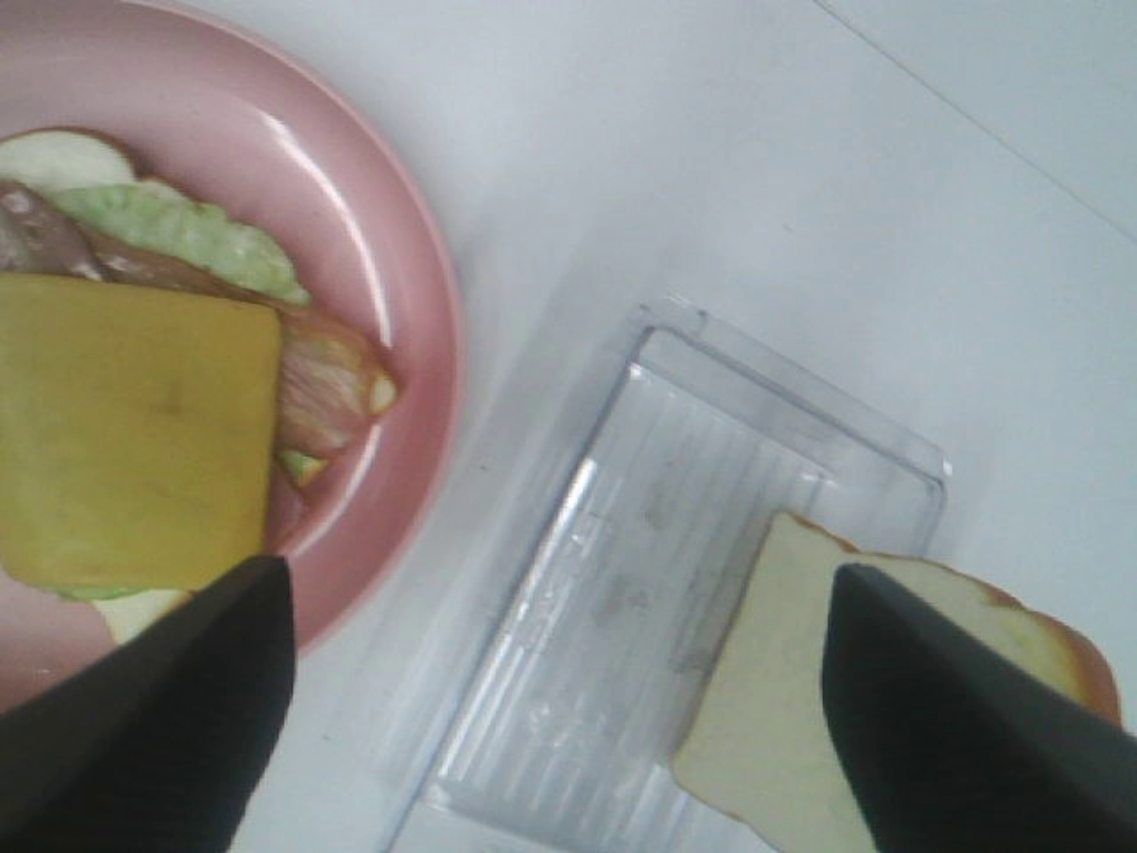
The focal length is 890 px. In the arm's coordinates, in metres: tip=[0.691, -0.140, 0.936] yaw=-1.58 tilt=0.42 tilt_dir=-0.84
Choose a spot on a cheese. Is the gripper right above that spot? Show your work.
Cheese: pixel (139, 390)
Going straight down, the gripper lands at: (382, 445)
Error right in the image ≈ -0.067 m
Error up in the image ≈ 0.021 m
Image right, in the arm's axes = (cos(yaw), sin(yaw)) = (cos(-1.58), sin(-1.58)) = (-0.009, -1.000)
Image up, in the arm's axes = (-sin(yaw), cos(yaw)) = (1.000, -0.009)
Move = error right × image right + error up × image up = -0.067 × (-0.009, -1.000) + 0.021 × (1.000, -0.009) = (0.022, 0.067) m
New position = tip + move = (0.691, -0.140) + (0.022, 0.067) = (0.713, -0.073) m
Distance to move = √(0.022² + 0.067²) = 0.071 m
Lined up (within 0.02 m)? 0.071 ≥ 0.02, so no
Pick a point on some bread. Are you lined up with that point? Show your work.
Bread: pixel (755, 756)
Going straight down, the gripper lands at: (382, 445)
Error right in the image ≈ 0.118 m
Error up in the image ≈ -0.104 m
Image right, in the arm's axes = (cos(yaw), sin(yaw)) = (cos(-1.58), sin(-1.58)) = (-0.009, -1.000)
Image up, in the arm's axes = (-sin(yaw), cos(yaw)) = (1.000, -0.009)
Move = error right × image right + error up × image up = 0.118 × (-0.009, -1.000) + (-0.104) × (1.000, -0.009) = (-0.105, -0.117) m
New position = tip + move = (0.691, -0.140) + (-0.105, -0.117) = (0.586, -0.257) m
Distance to move = √((-0.105)² + (-0.117)²) = 0.157 m
Lined up (within 0.02 m)? 0.157 ≥ 0.02, so no
